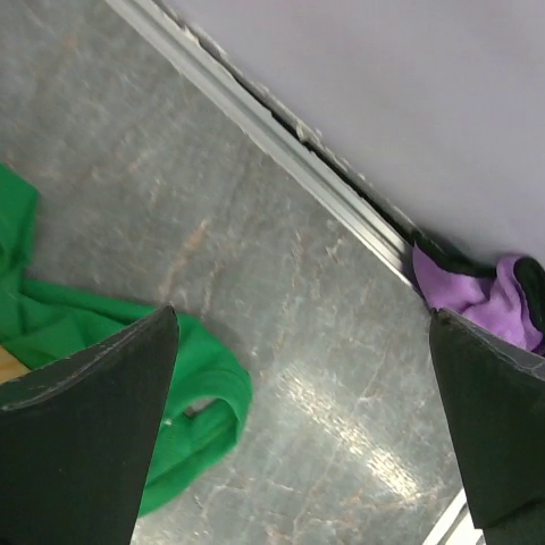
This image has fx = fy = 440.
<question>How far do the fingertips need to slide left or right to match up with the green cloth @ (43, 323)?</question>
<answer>0.201 m to the left.</answer>
